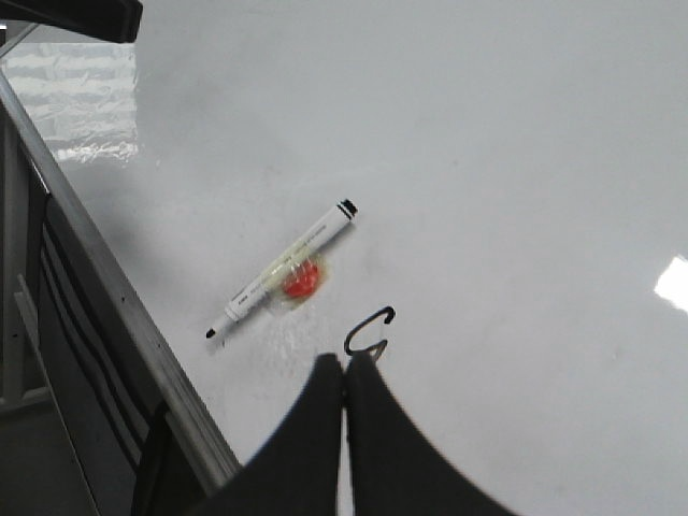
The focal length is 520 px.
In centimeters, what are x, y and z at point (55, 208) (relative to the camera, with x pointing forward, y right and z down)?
(54.0, -29.8, -4.0)

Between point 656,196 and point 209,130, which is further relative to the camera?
point 209,130

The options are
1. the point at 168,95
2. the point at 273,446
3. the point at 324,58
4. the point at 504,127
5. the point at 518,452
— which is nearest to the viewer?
the point at 273,446

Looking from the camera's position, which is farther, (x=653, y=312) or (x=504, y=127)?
(x=504, y=127)

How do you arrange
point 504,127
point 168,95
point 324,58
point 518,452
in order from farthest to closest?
point 168,95 > point 324,58 > point 504,127 > point 518,452

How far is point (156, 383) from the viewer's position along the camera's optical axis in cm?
36.8

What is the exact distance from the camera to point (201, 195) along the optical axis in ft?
1.503

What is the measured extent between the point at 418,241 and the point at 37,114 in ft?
1.691

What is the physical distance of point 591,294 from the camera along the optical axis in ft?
0.991

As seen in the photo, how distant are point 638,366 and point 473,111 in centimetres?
20.4

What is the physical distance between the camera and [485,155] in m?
0.367

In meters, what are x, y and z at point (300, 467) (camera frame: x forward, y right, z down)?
(0.070, -0.006, 0.029)

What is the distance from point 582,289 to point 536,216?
0.179 feet

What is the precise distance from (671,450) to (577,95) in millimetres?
226

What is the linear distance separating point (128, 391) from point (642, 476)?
45.8cm

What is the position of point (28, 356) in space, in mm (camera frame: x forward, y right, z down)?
(1092, -658, 225)

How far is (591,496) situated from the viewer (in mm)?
259

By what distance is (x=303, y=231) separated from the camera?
1.303 ft

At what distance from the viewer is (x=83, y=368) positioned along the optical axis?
670 millimetres

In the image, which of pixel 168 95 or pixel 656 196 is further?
pixel 168 95

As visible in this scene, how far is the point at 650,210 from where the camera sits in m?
0.310

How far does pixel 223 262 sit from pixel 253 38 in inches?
9.98

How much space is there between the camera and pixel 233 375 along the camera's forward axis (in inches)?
14.01
